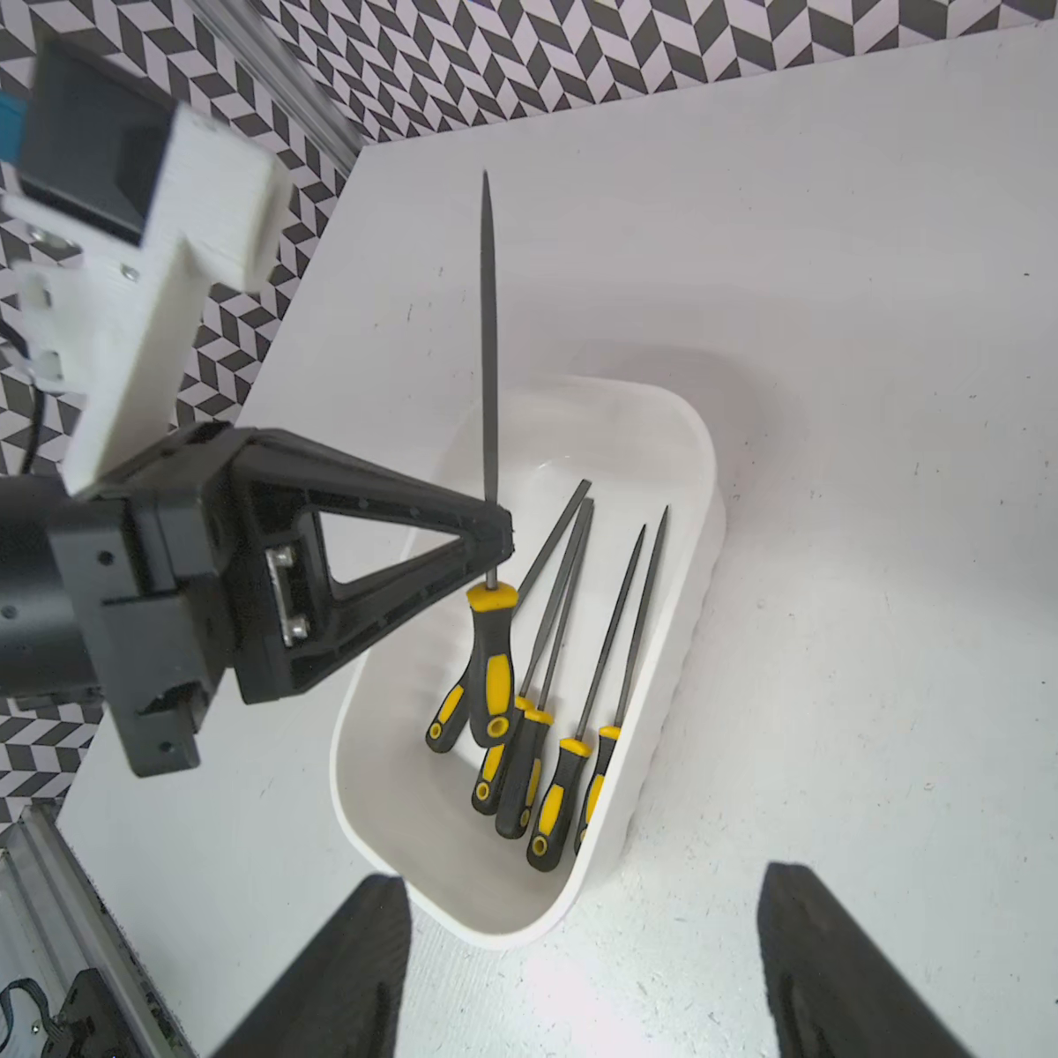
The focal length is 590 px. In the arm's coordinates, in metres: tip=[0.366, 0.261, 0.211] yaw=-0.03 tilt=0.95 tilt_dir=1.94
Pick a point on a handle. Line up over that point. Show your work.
Handle: at (545, 846)
Where the gripper would land: (759, 837)
Gap right in the picture ≈ -0.099 m
Gap up in the picture ≈ -0.007 m
Picture right, in the arm's axes = (cos(yaw), sin(yaw)) = (cos(-0.03), sin(-0.03)) = (1.000, -0.030)
Picture up, in the arm's axes = (-sin(yaw), cos(yaw)) = (0.030, 1.000)
Move = gap right × picture right + gap up × picture up = -0.099 × (1.000, -0.030) + (-0.007) × (0.030, 1.000) = (-0.099, -0.004) m
Goal = tip + move = (0.366, 0.261) + (-0.099, -0.004) = (0.267, 0.257) m
Distance to move = √((-0.099)² + (-0.004)²) = 0.099 m
Lined up already (within 0.02 m)? 0.099 ≥ 0.02, so no
